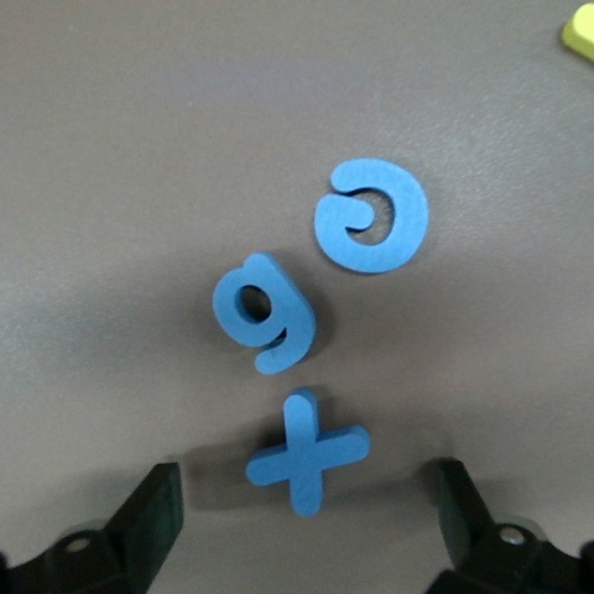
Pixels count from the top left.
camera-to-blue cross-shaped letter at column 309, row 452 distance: 0.142 m
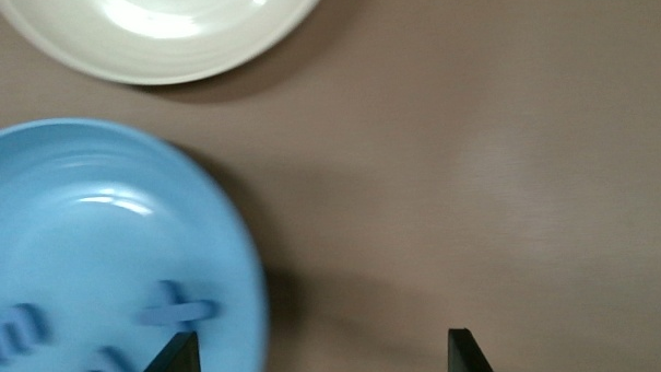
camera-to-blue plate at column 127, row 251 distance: 0.227 m
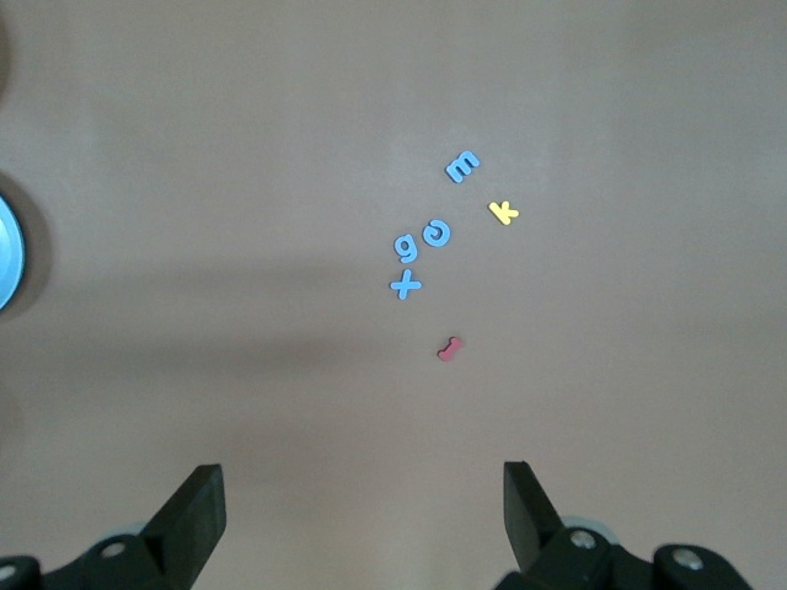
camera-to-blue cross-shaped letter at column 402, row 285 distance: 0.591 m
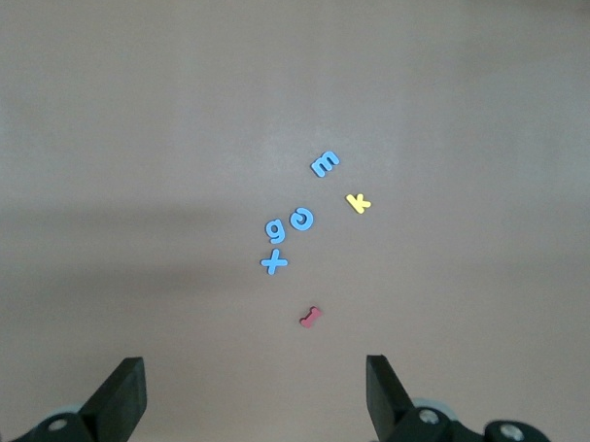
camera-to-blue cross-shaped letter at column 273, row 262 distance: 0.542 m
